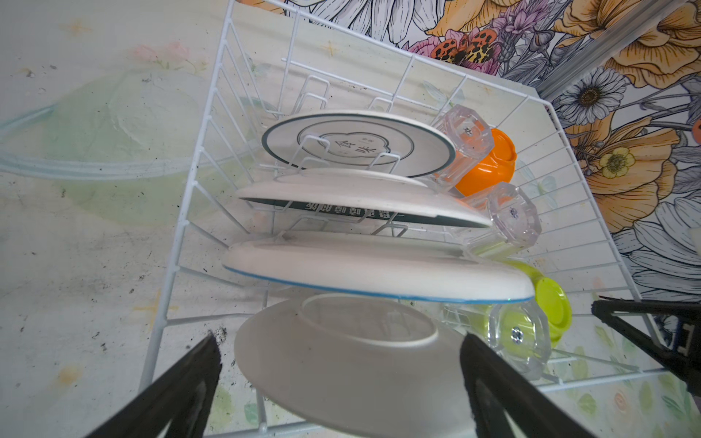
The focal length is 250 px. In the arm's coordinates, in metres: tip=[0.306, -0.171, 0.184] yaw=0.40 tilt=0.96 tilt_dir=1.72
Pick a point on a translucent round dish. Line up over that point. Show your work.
Translucent round dish: pixel (113, 125)
Going straight down, the gripper lands at: (281, 345)
Offset right in the picture ~ -0.196 m
Offset up in the picture ~ 0.199 m
Picture right, in the arm's axes = (cos(yaw), sin(yaw)) = (cos(0.40), sin(0.40)) = (0.921, 0.389)
Picture up, in the arm's axes = (-sin(yaw), cos(yaw)) = (-0.389, 0.921)
Move = offset right * picture right + offset up * picture up = -0.196 * (0.921, 0.389) + 0.199 * (-0.389, 0.921) = (-0.258, 0.107) m
Goal = tip + move = (0.306, -0.171) + (-0.258, 0.107) = (0.048, -0.064) m
Length of the move = sqrt((-0.258)**2 + 0.107**2) = 0.279 m
Already lined up (within 0.02 m)? 0.279 >= 0.02, so no
